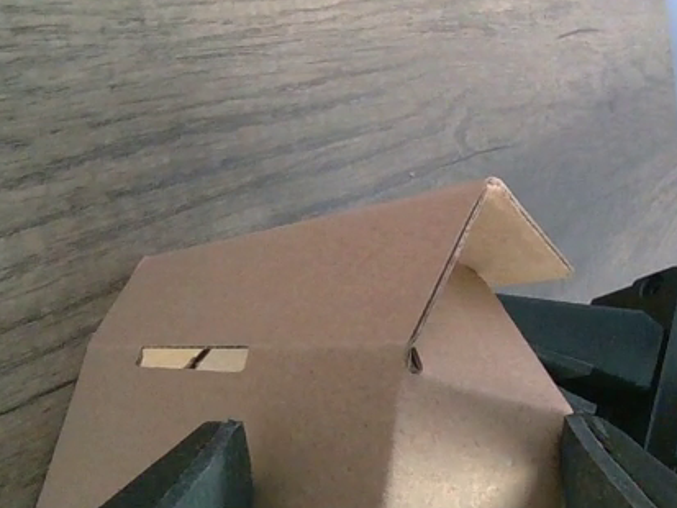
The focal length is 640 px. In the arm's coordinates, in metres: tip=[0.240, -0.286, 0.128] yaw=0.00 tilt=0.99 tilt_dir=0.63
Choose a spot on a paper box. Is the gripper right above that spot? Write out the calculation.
Paper box: pixel (395, 402)
Where the gripper would land: (404, 457)
Offset right in the picture ~ -0.009 m
Offset up in the picture ~ 0.010 m
Picture right, in the arm's axes = (cos(yaw), sin(yaw)) = (cos(0.00), sin(0.00)) = (1.000, 0.000)
Picture up, in the arm's axes = (-sin(yaw), cos(yaw)) = (0.000, 1.000)
Move = offset right * picture right + offset up * picture up = -0.009 * (1.000, 0.000) + 0.010 * (0.000, 1.000) = (-0.009, 0.010) m
Target = tip + move = (0.240, -0.286) + (-0.009, 0.010) = (0.231, -0.276) m
Length of the move = sqrt((-0.009)**2 + 0.010**2) = 0.013 m
Lined up (within 0.02 m)? 0.013 < 0.02, so yes
